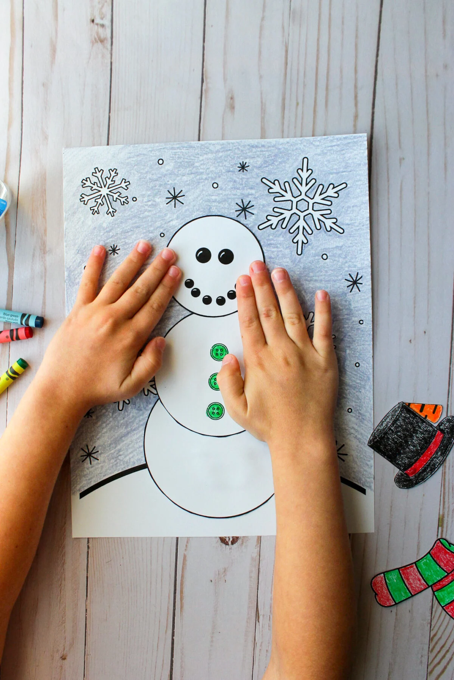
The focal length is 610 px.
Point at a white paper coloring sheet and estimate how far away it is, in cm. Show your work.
Location: (199, 325)
Edges: (180, 534), (251, 140)
Span in the image = √((251 − 180)² + (534 − 140)²) = 400 px
Physical span ≈ 28.3 cm
Distance = focal length × physical span ÷ span in the image = 610 × 28.3 ÷ 400 = 43.2 cm
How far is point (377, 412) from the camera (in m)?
0.43
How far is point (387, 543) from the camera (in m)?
0.43
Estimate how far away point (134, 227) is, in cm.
43.2
